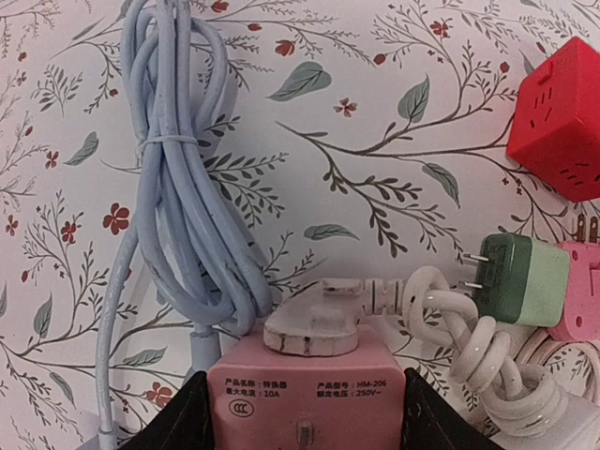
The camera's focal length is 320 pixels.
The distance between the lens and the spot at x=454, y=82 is 0.156 m.
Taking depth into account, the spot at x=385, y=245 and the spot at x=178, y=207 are 0.097 m apart.
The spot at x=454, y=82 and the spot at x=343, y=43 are 0.066 m apart.
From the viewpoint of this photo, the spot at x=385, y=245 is 0.147 m away.
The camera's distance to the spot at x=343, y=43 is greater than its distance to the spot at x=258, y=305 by 0.021 m.
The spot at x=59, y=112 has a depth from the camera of 0.158 m.
